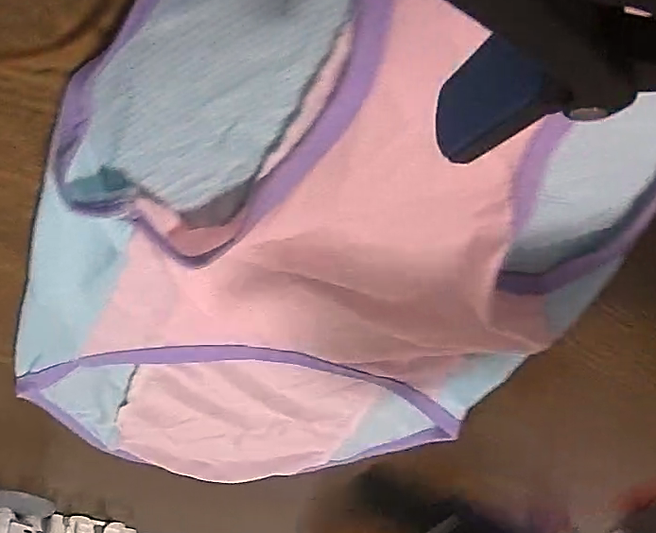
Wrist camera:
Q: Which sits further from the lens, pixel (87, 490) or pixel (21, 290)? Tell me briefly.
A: Farther: pixel (87, 490)
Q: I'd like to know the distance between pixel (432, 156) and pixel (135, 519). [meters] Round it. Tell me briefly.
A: Best guess: 0.58 m.
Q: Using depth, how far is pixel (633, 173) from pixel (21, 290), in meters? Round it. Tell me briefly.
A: Approximately 0.30 m.
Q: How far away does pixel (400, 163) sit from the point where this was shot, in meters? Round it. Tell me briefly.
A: Approximately 0.27 m.
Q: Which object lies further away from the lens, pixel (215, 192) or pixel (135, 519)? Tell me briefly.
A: pixel (135, 519)
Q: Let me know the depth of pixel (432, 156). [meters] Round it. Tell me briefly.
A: It's roughly 0.27 m from the lens.
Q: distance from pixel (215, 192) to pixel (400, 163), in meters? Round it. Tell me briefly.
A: About 0.07 m, straight-line.
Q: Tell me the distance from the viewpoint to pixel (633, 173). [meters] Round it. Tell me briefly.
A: The depth is 0.29 m.
